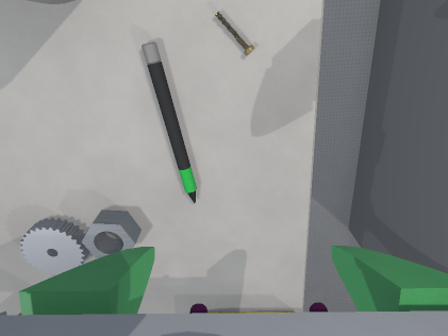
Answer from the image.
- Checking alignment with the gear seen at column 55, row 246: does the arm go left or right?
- Left.
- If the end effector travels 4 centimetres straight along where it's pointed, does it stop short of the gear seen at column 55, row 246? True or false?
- True.
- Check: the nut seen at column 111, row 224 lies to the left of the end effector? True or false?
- True.
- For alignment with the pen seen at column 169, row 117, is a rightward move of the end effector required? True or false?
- False.
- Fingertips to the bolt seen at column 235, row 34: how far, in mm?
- 138 millimetres.
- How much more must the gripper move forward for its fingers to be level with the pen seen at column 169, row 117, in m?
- 0.078 metres.
